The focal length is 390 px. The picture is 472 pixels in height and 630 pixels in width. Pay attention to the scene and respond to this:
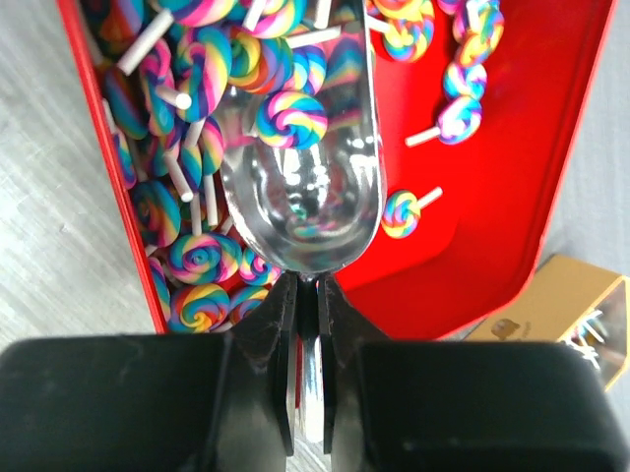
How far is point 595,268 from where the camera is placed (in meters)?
0.29

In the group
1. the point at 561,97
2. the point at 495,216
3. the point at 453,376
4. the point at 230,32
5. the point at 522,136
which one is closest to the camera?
the point at 453,376

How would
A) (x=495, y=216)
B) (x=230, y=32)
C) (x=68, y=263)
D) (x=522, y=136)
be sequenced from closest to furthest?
(x=230, y=32) → (x=68, y=263) → (x=522, y=136) → (x=495, y=216)

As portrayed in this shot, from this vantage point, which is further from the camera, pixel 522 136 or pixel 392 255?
pixel 392 255

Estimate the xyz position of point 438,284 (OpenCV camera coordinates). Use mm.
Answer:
(74, 30, 234)

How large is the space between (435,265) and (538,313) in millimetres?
104

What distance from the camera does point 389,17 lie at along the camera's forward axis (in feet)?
0.53

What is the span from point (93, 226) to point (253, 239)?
6.9 centimetres

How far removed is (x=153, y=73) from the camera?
0.13m

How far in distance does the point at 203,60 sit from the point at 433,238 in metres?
0.17

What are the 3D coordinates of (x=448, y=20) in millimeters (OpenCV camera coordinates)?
(66, -108, 191)

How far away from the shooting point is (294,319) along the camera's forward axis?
0.347ft

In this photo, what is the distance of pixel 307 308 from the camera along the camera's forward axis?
12.4cm

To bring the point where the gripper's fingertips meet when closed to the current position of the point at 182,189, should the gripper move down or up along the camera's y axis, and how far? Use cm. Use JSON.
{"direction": "up", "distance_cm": 3.5}

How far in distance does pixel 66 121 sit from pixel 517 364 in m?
0.16

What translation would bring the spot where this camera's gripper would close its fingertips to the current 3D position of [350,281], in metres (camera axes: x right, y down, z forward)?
(0.022, 0.008, 0.070)

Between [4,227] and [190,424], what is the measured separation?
15.1 centimetres

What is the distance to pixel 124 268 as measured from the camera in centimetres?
16.3

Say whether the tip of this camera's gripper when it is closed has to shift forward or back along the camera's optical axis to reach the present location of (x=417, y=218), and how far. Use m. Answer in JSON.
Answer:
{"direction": "forward", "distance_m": 0.073}

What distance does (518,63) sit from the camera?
0.19 meters

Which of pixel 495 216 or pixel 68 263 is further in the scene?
pixel 495 216

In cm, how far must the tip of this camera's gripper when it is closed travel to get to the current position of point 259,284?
3.8

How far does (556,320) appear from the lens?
0.27m

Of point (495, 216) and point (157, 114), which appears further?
point (495, 216)

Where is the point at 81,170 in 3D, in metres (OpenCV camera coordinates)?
(-0.090, -0.025, 0.146)

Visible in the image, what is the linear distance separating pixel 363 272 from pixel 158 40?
15.1 centimetres

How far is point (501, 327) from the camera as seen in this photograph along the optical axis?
286 millimetres
